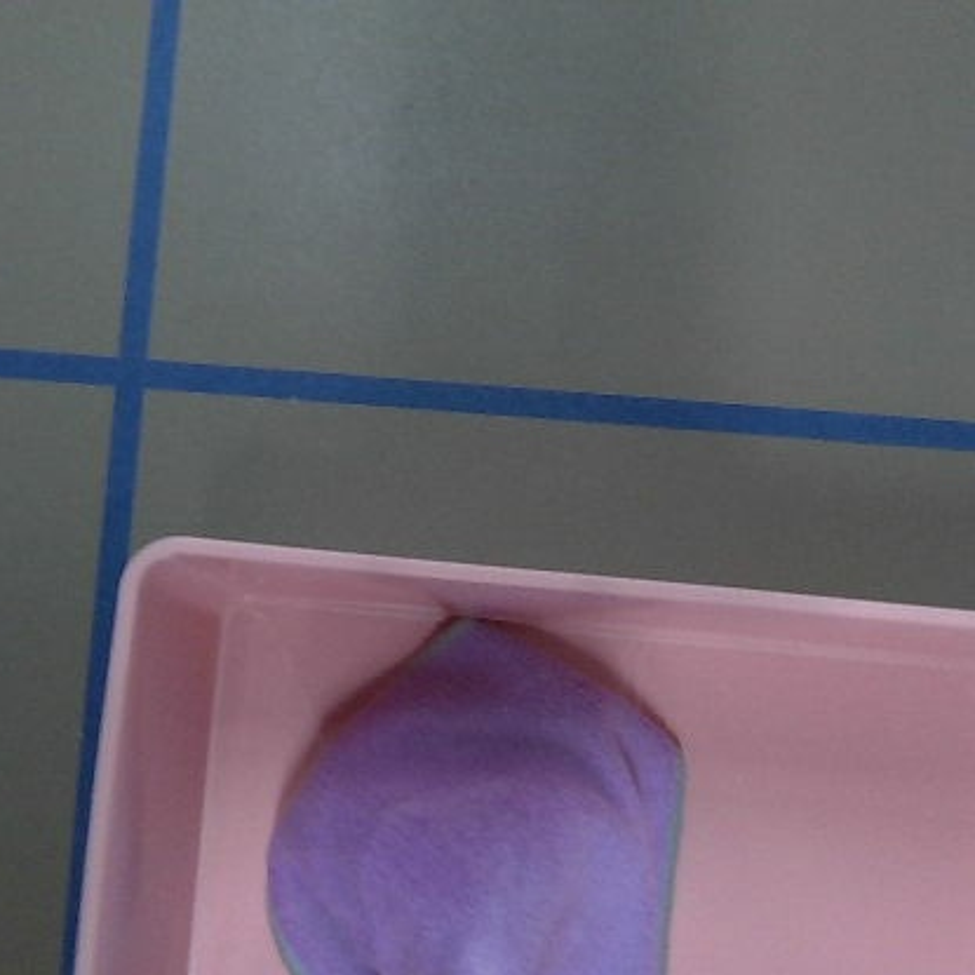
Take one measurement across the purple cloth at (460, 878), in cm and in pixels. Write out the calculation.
Actual span ≈ 12.6 cm
Edge pixels: (272, 860), (667, 899)
Span in the image = sqrt((667 - 272)^2 + (899 - 860)^2) = 397 px
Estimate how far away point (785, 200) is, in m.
0.38
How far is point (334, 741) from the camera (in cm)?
34.5
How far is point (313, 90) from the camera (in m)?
0.39
